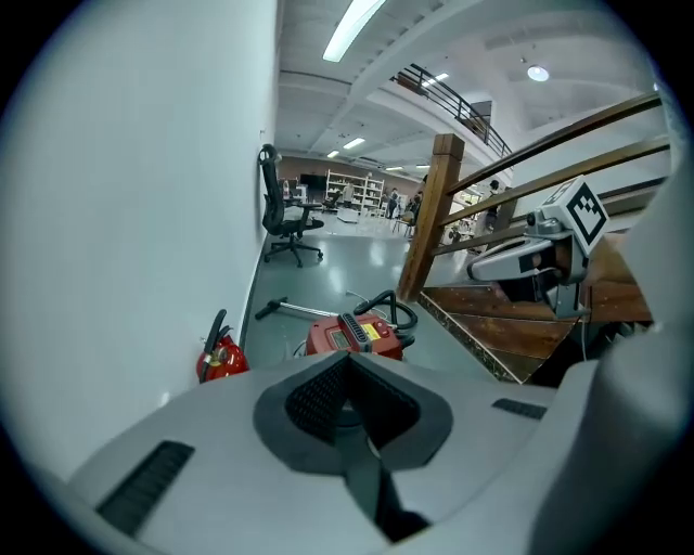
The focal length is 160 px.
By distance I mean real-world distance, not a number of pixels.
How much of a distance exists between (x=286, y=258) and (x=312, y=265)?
12.63 inches

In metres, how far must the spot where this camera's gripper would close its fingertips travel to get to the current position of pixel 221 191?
0.786

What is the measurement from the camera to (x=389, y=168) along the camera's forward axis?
4711 millimetres

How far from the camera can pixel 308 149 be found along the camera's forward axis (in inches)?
178.13

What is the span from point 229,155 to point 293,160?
213.23 inches

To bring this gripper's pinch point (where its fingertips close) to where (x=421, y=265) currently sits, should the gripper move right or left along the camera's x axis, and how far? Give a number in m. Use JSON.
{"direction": "right", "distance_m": 0.533}

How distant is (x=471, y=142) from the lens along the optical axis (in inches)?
102.05

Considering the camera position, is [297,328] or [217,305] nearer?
[217,305]

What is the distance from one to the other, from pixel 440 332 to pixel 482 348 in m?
0.300

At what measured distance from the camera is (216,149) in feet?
1.343

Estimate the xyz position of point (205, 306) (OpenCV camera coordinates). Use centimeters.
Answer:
(-44.1, 10.0, 40.9)

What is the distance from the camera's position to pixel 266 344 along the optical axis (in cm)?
78.1

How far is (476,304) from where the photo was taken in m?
0.861

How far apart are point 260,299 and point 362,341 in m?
0.983

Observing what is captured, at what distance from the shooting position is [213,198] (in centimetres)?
46.5

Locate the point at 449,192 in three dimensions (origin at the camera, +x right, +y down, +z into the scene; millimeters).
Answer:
(656, -527, 889)

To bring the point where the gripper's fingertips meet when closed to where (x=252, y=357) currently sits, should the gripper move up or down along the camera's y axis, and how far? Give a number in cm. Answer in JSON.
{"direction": "down", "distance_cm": 36.0}

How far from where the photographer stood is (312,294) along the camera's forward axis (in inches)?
49.63

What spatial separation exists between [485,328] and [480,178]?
893 millimetres

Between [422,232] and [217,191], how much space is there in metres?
1.182

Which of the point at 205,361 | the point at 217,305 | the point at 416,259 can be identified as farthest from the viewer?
the point at 416,259

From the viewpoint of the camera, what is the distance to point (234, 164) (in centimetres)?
64.0

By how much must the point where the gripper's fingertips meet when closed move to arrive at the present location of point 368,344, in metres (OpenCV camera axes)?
(0.039, 0.108, 0.246)

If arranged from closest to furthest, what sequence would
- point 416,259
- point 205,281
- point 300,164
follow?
point 205,281 < point 416,259 < point 300,164

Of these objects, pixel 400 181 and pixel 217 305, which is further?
pixel 400 181

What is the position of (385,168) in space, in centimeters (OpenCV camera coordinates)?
(124.4, -346.9, 474.7)

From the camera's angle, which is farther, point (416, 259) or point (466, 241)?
point (416, 259)
